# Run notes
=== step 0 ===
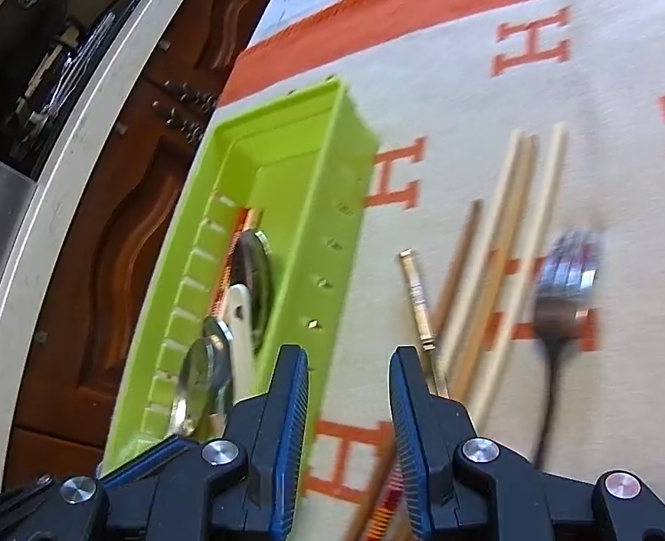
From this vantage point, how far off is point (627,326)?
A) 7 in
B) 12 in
A
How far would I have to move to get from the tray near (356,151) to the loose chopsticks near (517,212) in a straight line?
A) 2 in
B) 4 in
B
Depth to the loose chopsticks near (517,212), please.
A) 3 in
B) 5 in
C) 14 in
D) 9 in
D
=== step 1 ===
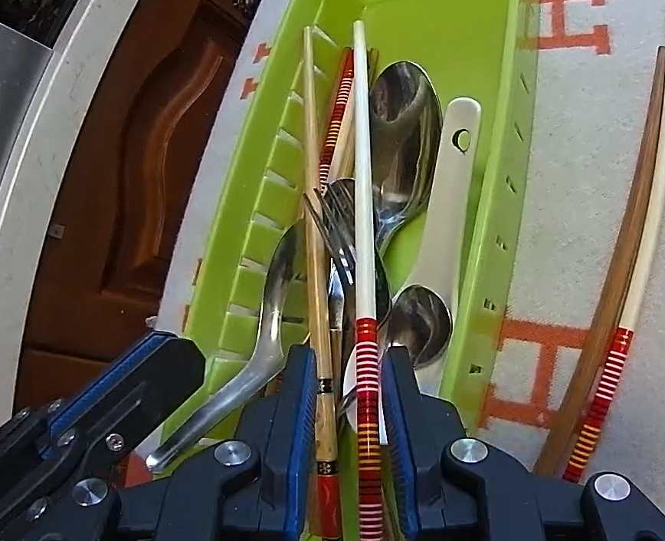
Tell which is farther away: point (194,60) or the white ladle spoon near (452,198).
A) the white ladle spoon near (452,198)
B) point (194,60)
B
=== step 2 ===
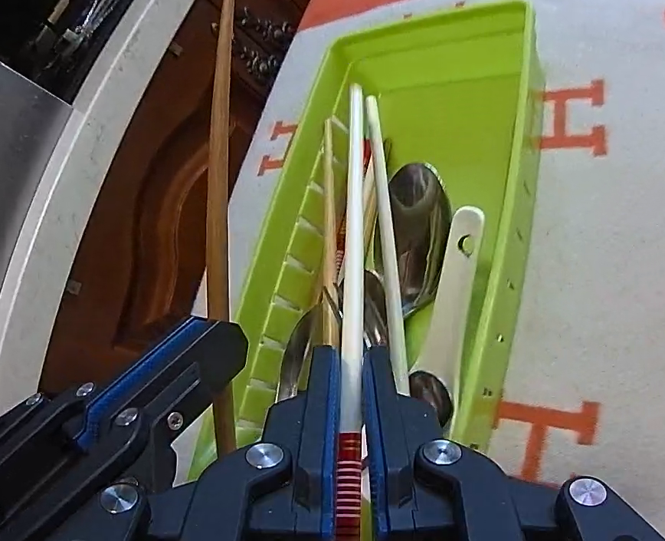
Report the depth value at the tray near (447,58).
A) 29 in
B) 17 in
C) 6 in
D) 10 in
D
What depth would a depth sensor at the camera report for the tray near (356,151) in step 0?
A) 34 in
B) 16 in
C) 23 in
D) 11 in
D
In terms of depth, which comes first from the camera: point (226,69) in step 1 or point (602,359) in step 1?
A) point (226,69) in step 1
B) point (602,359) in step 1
B
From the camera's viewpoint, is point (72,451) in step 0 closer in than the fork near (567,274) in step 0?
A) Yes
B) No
B
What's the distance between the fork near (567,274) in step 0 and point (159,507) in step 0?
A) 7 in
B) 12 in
A
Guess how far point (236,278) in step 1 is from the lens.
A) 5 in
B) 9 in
B
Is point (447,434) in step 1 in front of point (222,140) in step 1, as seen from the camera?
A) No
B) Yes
B
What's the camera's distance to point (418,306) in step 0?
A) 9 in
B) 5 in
A
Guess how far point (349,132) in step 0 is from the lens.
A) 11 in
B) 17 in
A
